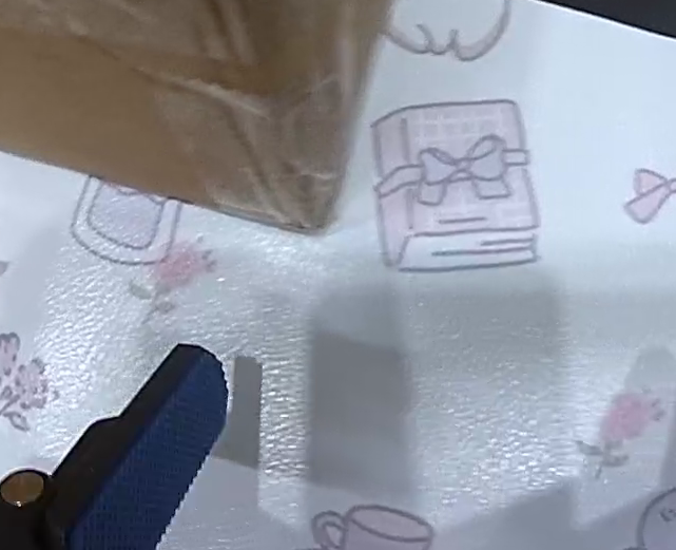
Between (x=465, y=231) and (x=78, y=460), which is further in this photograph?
(x=465, y=231)

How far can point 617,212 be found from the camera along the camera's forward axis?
5.66 inches

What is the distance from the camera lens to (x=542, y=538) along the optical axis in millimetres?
130

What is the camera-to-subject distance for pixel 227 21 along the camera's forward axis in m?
0.068

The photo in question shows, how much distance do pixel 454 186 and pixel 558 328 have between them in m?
0.041

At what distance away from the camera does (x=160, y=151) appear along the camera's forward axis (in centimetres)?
11.7

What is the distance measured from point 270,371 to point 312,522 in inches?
1.35

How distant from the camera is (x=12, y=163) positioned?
0.157m

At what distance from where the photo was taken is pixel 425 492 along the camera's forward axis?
135 millimetres

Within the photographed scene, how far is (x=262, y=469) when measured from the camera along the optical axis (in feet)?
0.454

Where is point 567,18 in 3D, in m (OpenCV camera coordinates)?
(0.060, -0.069, 0.156)

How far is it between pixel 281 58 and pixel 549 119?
0.094 metres

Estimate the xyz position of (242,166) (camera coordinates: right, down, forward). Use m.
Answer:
(-0.017, -0.019, 0.113)

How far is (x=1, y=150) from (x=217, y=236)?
6.7 centimetres

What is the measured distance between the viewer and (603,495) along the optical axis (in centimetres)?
13.1

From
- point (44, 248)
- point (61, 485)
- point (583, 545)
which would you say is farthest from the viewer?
point (44, 248)

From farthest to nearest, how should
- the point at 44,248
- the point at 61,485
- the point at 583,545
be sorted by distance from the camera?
the point at 44,248
the point at 583,545
the point at 61,485

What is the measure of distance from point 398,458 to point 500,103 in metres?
0.088

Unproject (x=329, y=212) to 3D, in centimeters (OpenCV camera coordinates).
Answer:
(-0.2, -1.4, 14.4)

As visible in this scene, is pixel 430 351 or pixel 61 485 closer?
pixel 61 485

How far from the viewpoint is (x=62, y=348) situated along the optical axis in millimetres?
146

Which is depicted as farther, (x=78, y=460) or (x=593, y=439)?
(x=593, y=439)

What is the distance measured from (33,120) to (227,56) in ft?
0.225
